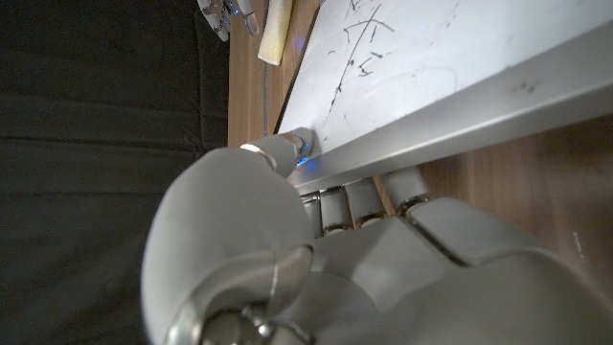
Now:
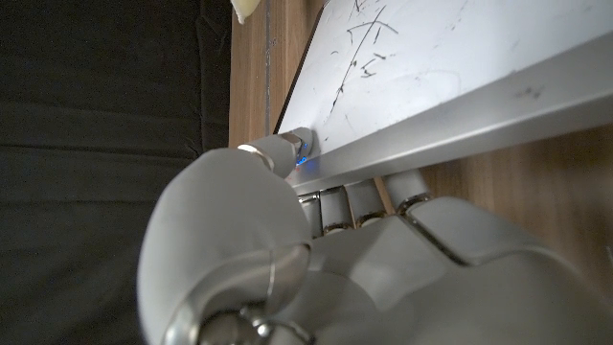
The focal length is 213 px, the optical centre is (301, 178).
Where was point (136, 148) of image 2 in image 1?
[137, 141]
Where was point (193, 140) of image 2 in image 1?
[193, 133]
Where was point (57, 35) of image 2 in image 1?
[57, 28]
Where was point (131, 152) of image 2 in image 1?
[132, 146]
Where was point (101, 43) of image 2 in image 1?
[100, 36]
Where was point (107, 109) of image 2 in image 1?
[108, 103]
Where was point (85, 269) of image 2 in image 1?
[89, 259]
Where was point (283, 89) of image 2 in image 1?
[280, 83]
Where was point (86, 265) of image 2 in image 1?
[90, 256]
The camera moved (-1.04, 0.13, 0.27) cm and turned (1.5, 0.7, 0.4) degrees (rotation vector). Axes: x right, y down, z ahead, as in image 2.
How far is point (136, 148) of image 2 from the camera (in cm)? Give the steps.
Same point in image 1: (137, 141)
Lens distortion: small
Corrected for the turn = (137, 141) rotated by (-1.5, -0.7, -0.4) degrees = (133, 148)
Parallax in x = 133 - 136 = -3 px, too small to triangulate
Estimated depth ~ 53.3 cm
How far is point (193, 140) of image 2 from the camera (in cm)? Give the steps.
Same point in image 1: (193, 133)
Lens distortion: small
Corrected for the turn = (193, 133) rotated by (-1.5, -0.7, -0.4) degrees = (190, 139)
Parallax in x = 190 - 193 = -3 px, too small to triangulate
Estimated depth ~ 61.3 cm
